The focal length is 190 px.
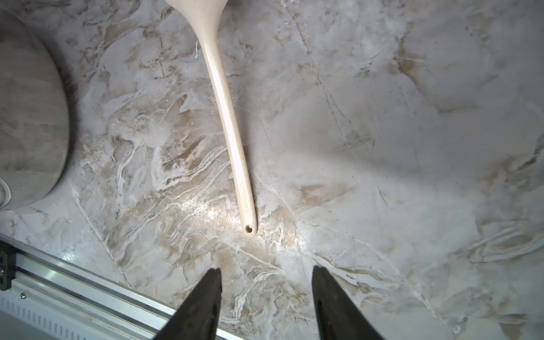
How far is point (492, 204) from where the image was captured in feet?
0.583

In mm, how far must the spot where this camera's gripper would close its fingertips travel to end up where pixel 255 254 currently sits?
140

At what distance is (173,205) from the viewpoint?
240mm

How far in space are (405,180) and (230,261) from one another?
21.1 cm

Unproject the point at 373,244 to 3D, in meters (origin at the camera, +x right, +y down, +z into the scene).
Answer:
(0.111, 0.075, 0.201)

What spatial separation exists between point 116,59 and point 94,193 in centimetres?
16.7

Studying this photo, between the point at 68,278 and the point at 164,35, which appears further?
the point at 68,278

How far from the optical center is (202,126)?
0.222 metres

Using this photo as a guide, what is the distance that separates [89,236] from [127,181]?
0.107 m

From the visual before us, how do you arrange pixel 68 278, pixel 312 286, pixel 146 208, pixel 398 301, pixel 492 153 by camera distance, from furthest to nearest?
1. pixel 68 278
2. pixel 146 208
3. pixel 398 301
4. pixel 492 153
5. pixel 312 286

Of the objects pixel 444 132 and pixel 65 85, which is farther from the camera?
pixel 65 85

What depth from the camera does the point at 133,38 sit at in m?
0.225

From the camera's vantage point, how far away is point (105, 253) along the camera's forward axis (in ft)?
0.881

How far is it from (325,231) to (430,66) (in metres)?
0.178

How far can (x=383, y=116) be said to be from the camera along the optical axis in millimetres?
186

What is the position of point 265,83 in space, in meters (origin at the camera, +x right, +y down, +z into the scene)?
(-0.003, -0.085, 0.203)

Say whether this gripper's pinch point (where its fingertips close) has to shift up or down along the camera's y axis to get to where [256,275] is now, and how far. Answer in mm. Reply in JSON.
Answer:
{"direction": "down", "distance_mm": 69}

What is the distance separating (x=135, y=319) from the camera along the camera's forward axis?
0.892 feet

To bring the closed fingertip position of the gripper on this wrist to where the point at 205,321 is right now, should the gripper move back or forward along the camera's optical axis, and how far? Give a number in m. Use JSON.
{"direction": "back", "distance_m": 0.022}

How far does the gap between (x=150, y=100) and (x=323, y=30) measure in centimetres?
20.7

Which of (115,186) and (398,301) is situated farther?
(115,186)

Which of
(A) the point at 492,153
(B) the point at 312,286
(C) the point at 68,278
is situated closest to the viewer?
(B) the point at 312,286

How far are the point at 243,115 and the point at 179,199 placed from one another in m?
0.126

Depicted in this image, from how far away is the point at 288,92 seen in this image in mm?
200

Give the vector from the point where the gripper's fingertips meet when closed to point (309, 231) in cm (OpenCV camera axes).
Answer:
(4.6, 1.4, 11.7)

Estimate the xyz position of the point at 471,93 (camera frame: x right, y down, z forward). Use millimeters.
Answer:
(182, -63, 171)

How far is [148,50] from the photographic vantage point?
0.223 metres
